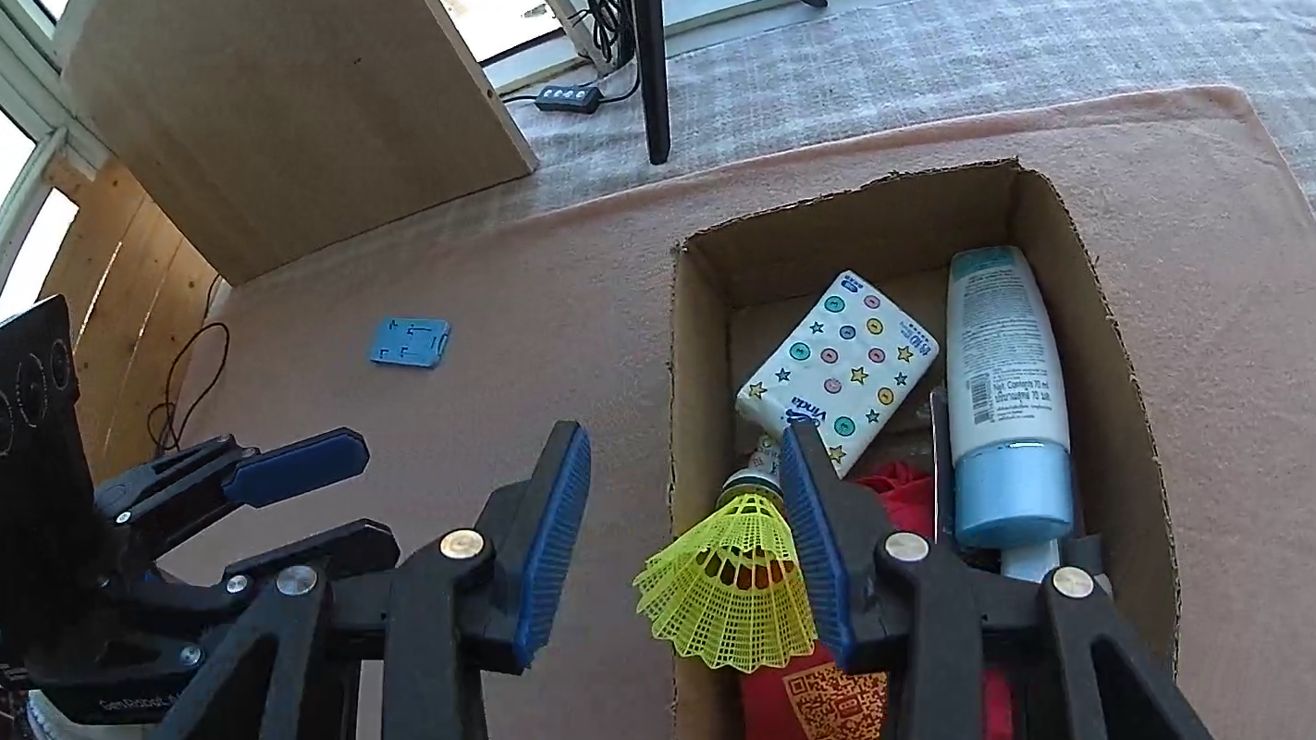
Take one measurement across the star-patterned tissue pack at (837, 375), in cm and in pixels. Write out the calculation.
Real span: about 5.3 cm
Endpoints: (788, 334), (889, 419)
Span in pixels = sqrt((889 - 788)^2 + (419 - 334)^2) = 132 px
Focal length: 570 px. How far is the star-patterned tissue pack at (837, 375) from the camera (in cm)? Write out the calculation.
Depth = focal length * real span / span in pixels = 570 * 5.3 / 132 = 22.9 cm
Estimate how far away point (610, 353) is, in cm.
31.9
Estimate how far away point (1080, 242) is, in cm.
17.9
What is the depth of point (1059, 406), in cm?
16.8
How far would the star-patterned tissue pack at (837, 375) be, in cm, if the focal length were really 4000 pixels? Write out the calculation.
Depth = focal length * real span / span in pixels = 4000 * 5.3 / 132 = 160.6 cm
